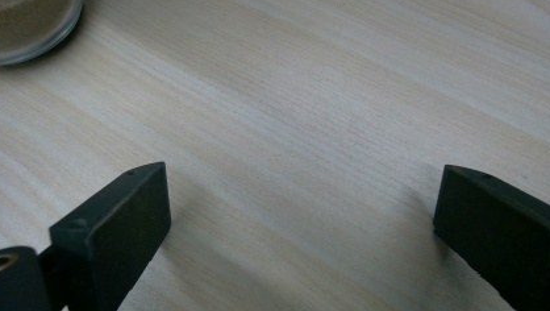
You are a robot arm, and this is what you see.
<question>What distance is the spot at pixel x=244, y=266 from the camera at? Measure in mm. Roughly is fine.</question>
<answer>120 millimeters</answer>
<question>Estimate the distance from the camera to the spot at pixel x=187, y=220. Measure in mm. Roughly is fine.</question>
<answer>126 millimeters</answer>
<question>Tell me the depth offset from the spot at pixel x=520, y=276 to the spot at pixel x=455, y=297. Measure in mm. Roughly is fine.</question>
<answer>52 millimeters</answer>
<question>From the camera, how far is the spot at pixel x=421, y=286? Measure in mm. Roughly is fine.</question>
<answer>116 millimeters</answer>
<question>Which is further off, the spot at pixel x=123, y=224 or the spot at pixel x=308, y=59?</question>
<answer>the spot at pixel x=308, y=59</answer>
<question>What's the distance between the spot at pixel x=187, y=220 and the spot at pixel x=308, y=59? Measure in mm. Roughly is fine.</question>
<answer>102 millimeters</answer>
